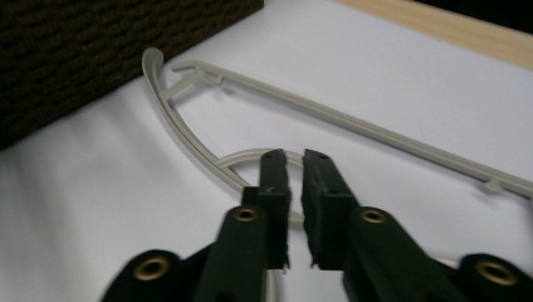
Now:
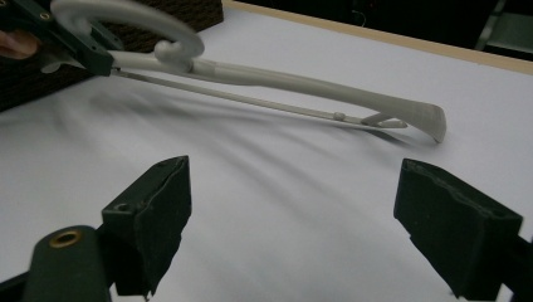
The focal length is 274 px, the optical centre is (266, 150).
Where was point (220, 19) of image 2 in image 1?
[258, 6]
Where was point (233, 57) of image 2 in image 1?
[272, 83]
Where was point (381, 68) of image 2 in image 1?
[523, 133]
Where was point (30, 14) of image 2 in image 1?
out of view
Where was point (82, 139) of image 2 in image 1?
[50, 237]
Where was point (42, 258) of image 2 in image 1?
on the gripper
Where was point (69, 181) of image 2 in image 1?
out of view
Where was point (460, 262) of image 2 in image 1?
on the gripper
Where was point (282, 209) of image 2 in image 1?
out of view
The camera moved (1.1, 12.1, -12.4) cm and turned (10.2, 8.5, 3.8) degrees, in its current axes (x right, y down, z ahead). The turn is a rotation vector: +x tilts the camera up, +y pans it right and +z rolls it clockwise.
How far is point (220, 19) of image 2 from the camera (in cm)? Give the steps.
Match in image 1: (258, 6)
Lens distortion: small
With the camera's turn undone = (258, 6) rotated by (-10.2, -8.5, -3.8) degrees = (211, 64)
Parallax in y = 64 - 19 = 45 px
Pixels from centre = 64 - 150 = -86 px
Depth = (focal length · move down - pixels from centre · move ahead) / parallax = (274 · 12.1 - (-86) · (-12.4)) / 45 = (3315.4 - 1066.4) / 45 = 2249 / 45 = 50.0 cm
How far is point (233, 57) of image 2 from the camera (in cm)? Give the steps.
Match in image 1: (272, 83)
Lens distortion: small
With the camera's turn undone = (272, 83) rotated by (-10.2, -8.5, -3.8) degrees = (229, 134)
Parallax in y = 134 - 57 = 77 px
Pixels from centre = 134 - 150 = -16 px
Depth = (focal length · move down - pixels from centre · move ahead) / parallax = (274 · 12.1 - (-16) · (-12.4)) / 77 = (3315.4 - 198.4) / 77 = 3117 / 77 = 40.5 cm
